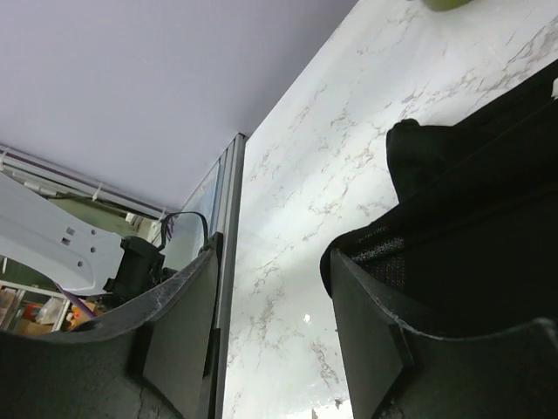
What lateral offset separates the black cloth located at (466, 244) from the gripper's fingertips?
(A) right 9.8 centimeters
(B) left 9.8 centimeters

A

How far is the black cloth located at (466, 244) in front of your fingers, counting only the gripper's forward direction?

1.7 centimeters

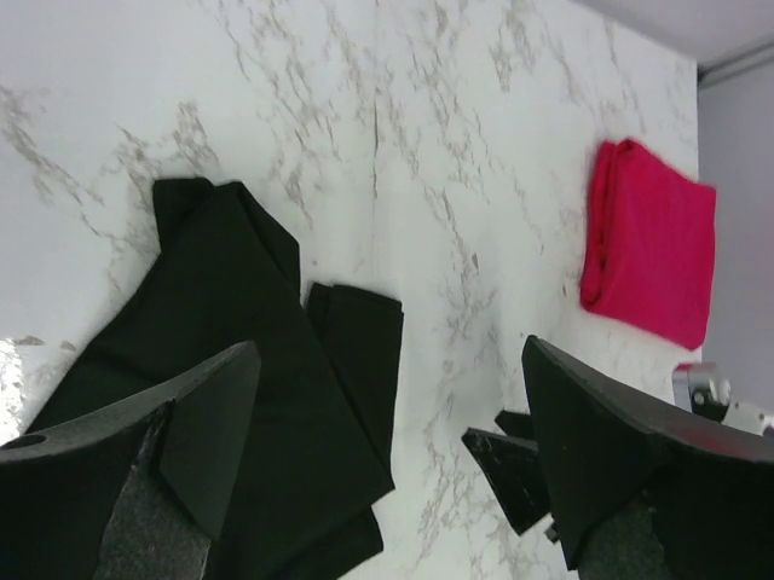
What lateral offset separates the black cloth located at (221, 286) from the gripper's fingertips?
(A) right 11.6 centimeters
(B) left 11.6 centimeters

B

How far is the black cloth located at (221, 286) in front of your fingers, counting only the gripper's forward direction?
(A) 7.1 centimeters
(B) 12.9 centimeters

B

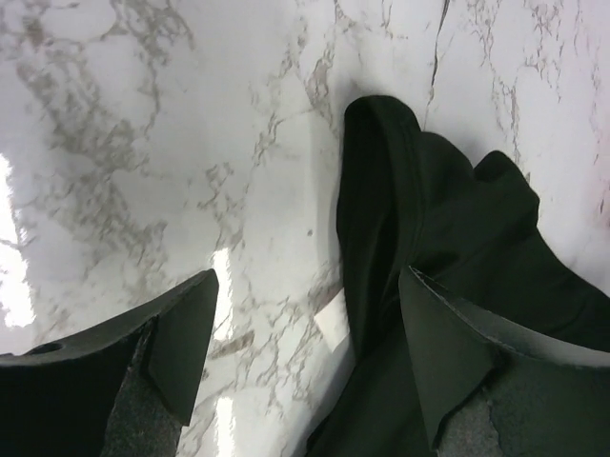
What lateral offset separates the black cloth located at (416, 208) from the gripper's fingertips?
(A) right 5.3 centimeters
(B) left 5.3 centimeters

A

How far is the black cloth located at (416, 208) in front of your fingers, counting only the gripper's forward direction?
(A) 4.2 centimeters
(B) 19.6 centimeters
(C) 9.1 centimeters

A

